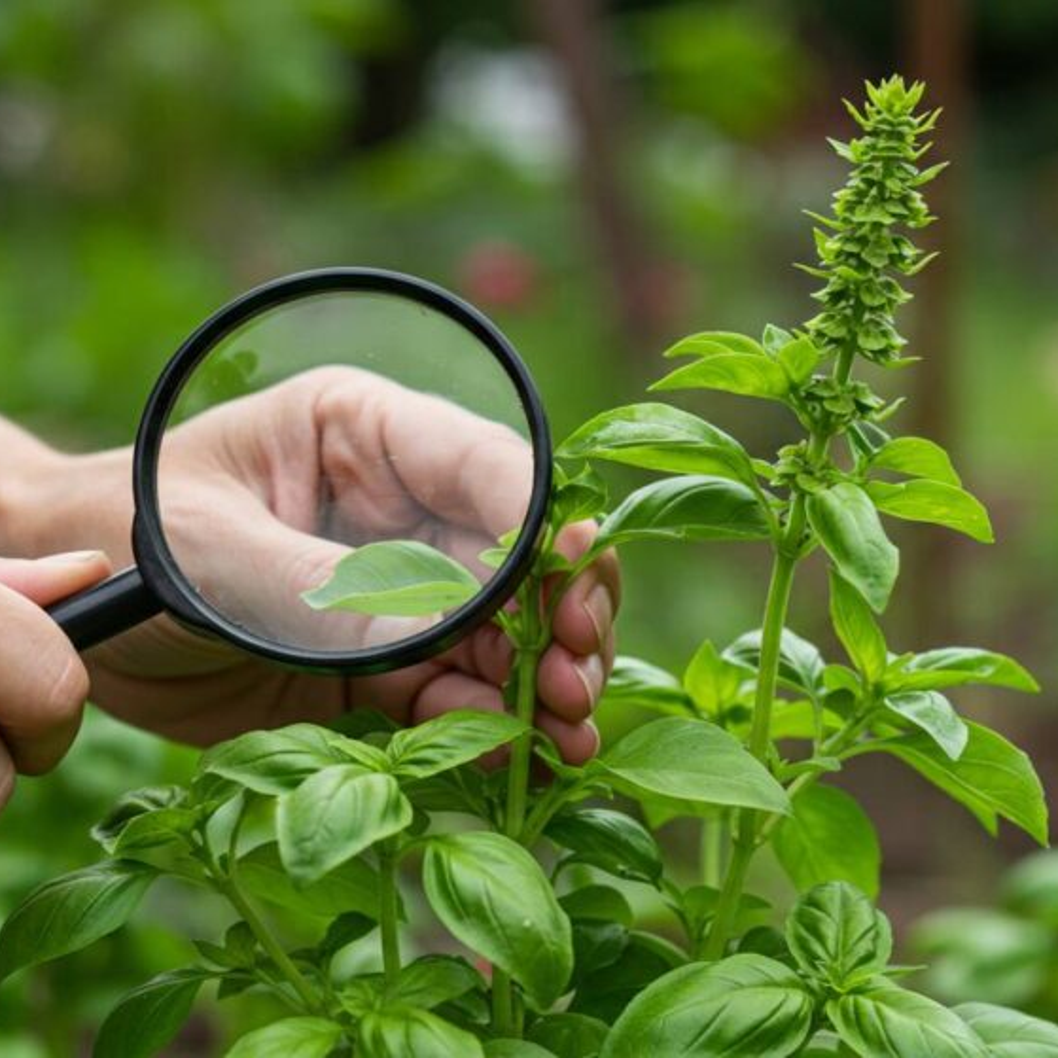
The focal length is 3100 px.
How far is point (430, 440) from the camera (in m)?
0.66
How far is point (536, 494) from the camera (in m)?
0.61
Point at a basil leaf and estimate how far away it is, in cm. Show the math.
Position in the image: (716, 1011)
Edges: (608, 1036), (811, 998)
Span in pixels = sqrt((811 - 608)^2 + (1036 - 998)^2) = 207 px
Real span: about 3.8 cm
Depth = focal length * real span / span in pixels = 3100 * 3.8 / 207 = 56.9 cm
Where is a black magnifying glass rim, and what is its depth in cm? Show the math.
Position in the image: (205, 345)
Edges: (131, 532), (542, 411)
Span in pixels = sqrt((542 - 131)^2 + (532 - 411)^2) = 428 px
Real span: about 8.9 cm
Depth = focal length * real span / span in pixels = 3100 * 8.9 / 428 = 64.5 cm
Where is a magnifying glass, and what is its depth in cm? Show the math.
Position in the image: (326, 470)
Edges: (55, 621), (525, 364)
Span in pixels = sqrt((525 - 55)^2 + (621 - 364)^2) = 536 px
Real span: about 11.4 cm
Depth = focal length * real span / span in pixels = 3100 * 11.4 / 536 = 65.9 cm
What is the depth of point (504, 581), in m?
0.61
